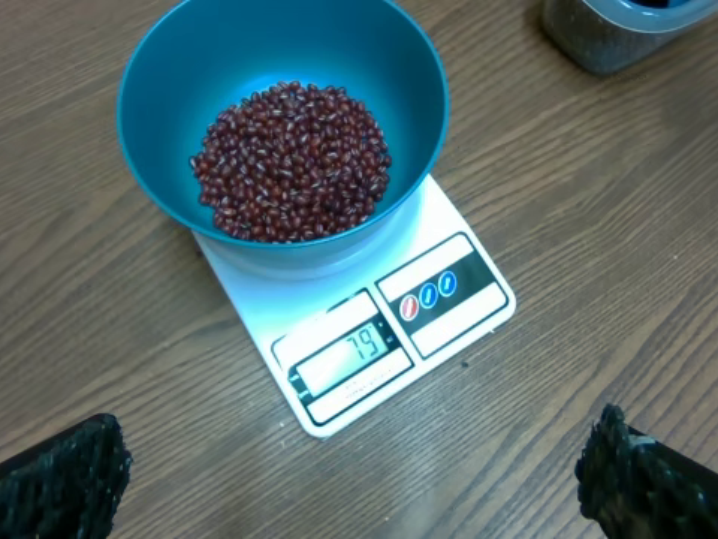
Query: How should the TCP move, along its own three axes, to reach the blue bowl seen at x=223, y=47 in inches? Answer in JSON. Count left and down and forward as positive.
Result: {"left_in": 3, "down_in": -3, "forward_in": 10}
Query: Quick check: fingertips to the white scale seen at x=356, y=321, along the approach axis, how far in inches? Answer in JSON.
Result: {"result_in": 7}
